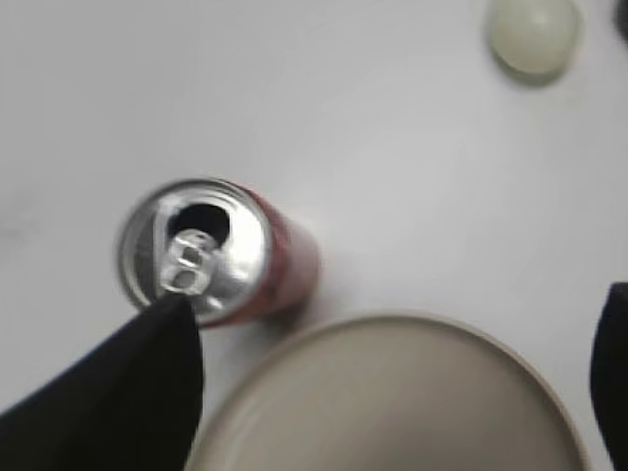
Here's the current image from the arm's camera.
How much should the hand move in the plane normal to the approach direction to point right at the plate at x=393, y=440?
It's 2 mm left and 188 mm down.

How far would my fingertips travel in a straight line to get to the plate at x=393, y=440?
About 258 mm straight-line.

